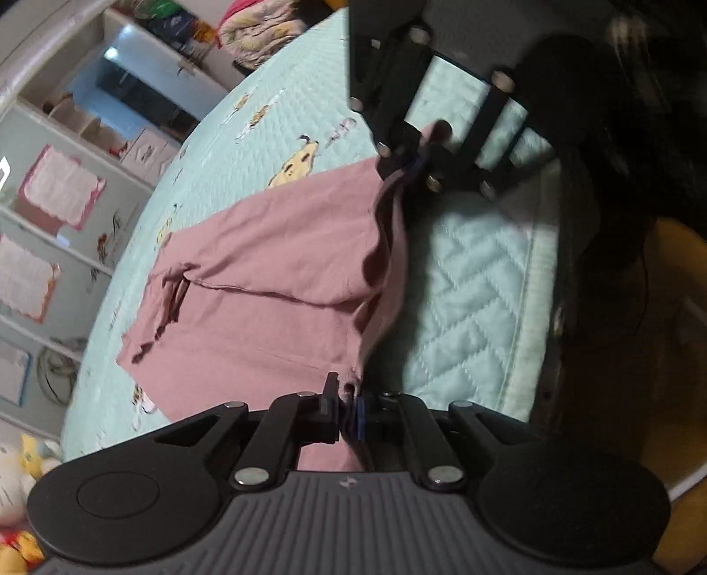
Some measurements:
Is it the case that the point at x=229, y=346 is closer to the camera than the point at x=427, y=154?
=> no
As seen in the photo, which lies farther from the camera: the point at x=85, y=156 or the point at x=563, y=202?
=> the point at x=85, y=156
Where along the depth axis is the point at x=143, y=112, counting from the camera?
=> 360.0cm
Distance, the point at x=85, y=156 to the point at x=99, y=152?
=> 12.6cm
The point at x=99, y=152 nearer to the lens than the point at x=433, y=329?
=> no
